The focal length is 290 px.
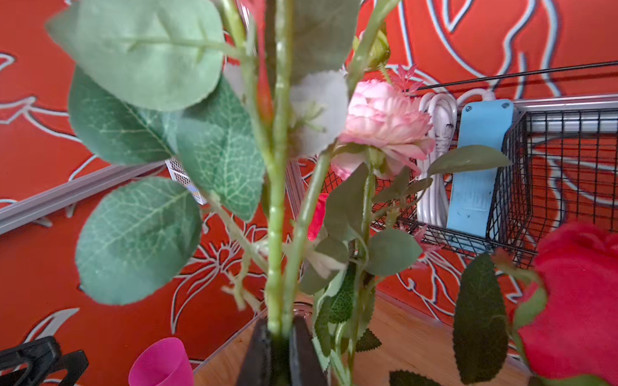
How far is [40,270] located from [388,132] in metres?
0.59

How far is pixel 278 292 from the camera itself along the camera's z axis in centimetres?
8.3

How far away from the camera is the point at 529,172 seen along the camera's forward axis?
0.40 meters

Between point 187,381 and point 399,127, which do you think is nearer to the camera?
point 399,127

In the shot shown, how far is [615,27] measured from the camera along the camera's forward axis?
29.6 cm

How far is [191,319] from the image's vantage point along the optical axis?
0.66m

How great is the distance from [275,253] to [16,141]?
0.56 m

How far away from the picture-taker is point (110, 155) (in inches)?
2.81

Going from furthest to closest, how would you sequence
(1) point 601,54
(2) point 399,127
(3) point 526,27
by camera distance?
1. (3) point 526,27
2. (1) point 601,54
3. (2) point 399,127

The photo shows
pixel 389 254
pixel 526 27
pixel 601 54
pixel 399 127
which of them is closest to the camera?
pixel 399 127

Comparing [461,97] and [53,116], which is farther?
[53,116]

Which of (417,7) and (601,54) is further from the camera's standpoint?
(417,7)

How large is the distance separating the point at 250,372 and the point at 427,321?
0.63 meters

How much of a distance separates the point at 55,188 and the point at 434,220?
1.883 feet

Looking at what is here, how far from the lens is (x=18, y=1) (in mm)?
371

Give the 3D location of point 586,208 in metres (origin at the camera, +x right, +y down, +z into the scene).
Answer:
(0.331, 0.015, 0.386)

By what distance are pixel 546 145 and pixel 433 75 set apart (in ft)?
0.52

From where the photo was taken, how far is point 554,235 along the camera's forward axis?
4.67 inches

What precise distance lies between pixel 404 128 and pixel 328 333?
13.2 cm

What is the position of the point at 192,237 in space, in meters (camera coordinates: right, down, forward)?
(-0.034, 0.012, 0.081)

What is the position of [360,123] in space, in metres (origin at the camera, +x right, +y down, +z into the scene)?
(0.027, -0.035, 0.155)

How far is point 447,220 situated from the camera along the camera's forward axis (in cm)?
35.3

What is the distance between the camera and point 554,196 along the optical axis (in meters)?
0.40
